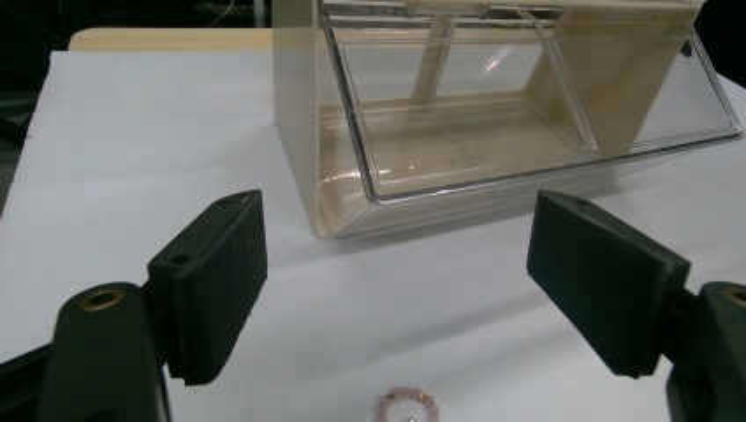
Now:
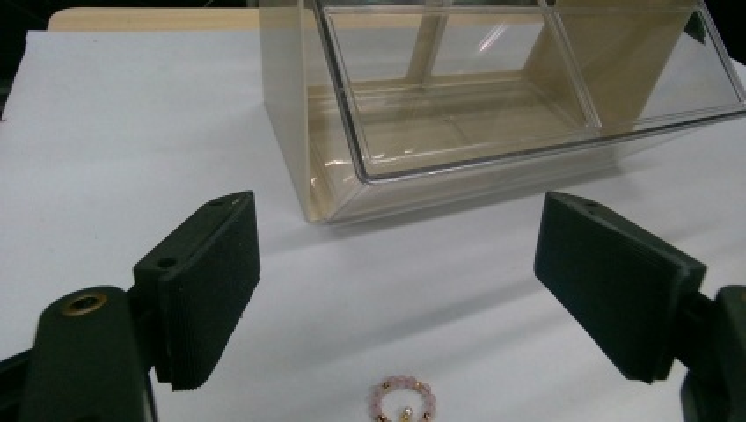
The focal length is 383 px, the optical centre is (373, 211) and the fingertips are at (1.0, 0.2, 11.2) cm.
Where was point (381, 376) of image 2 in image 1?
[386, 387]
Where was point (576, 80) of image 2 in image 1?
[572, 104]
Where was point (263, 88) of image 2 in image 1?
[274, 107]
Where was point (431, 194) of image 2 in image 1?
[436, 211]
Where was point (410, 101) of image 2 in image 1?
[415, 120]
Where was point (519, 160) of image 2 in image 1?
[521, 181]
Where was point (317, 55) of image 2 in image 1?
[328, 75]
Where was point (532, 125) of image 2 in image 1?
[532, 145]
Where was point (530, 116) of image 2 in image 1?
[531, 136]
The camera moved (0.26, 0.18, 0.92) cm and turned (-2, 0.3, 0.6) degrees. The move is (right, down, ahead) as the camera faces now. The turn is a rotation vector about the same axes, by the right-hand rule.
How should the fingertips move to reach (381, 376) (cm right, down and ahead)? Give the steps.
Match in image 1: (386, 387)
Lens distortion: small
With the camera's turn undone = (386, 387) rotated by (2, -0.3, -0.6) degrees = (386, 371)
Disparity in x = 386 - 381 = 5 px, too small to triangulate
Estimated depth ~ 17.8 cm
Right of the camera = (x - centre x) * depth / focal length = (381 - 373) * 17.8 / 383 = 0.4 cm
Down from the camera = (y - centre y) * depth / focal length = (376 - 211) * 17.8 / 383 = 7.7 cm
From the fingertips = (right, down, depth) - fingertips = (0.4, 7.7, 17.8) - (1.0, 0.2, 11.2) = (-0.6, 7.5, 6.6) cm
Is that point where the fingertips would close? no
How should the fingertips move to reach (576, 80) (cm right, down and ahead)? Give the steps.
Match in image 1: (572, 104)
Lens distortion: small
With the camera's turn undone = (572, 104) rotated by (2, -0.3, -0.6) degrees = (570, 88)
Disparity in y = 88 - 80 = 8 px, too small to triangulate
Estimated depth ~ 19.7 cm
Right of the camera = (x - centre x) * depth / focal length = (576 - 373) * 19.7 / 383 = 10.4 cm
Down from the camera = (y - centre y) * depth / focal length = (80 - 211) * 19.7 / 383 = -6.7 cm
From the fingertips = (right, down, depth) - fingertips = (10.4, -6.7, 19.7) - (1.0, 0.2, 11.2) = (9.4, -6.9, 8.5) cm
Is that point where the fingertips would close? no
